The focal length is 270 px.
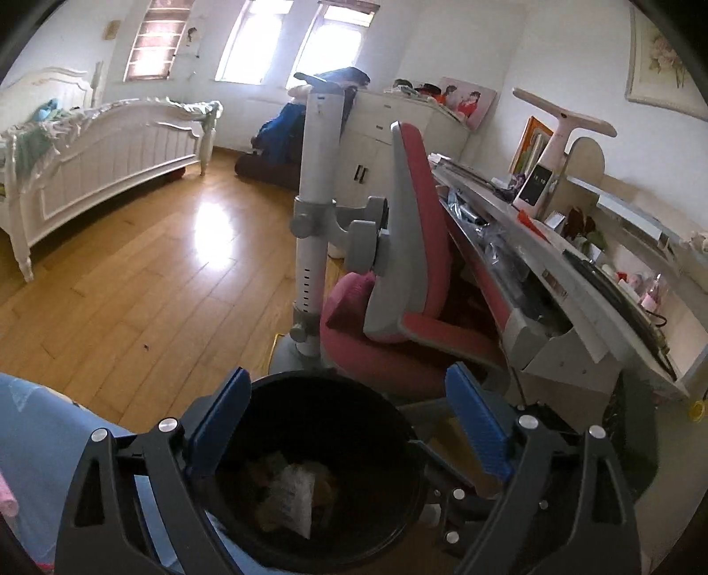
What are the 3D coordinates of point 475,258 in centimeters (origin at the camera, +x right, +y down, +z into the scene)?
(19.6, -5.9, 38.9)

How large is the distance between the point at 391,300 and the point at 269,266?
1.016 metres

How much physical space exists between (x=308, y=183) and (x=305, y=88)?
6.904 feet

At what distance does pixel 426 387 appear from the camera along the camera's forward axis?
0.491m

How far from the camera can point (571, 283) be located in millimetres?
182

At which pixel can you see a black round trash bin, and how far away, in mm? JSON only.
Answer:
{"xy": [398, 425], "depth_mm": 365}

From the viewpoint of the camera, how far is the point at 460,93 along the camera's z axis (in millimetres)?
1797

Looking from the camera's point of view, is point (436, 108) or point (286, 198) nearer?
point (436, 108)

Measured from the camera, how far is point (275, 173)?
225.5 cm

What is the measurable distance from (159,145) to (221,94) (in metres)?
1.781

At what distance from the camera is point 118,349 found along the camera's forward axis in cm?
67.9

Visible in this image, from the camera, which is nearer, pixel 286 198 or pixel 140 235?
pixel 140 235

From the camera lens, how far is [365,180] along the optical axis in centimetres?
208.8

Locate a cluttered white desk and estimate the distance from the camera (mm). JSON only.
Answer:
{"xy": [575, 283], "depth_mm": 177}

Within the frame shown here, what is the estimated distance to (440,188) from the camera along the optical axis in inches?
29.08

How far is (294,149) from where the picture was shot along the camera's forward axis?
2.130 m

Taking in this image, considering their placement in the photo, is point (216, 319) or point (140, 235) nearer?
point (216, 319)

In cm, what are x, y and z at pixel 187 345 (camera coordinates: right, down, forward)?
(-56.7, 17.3, 82.9)

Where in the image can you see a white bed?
(89, 159)

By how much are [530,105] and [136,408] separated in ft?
8.487
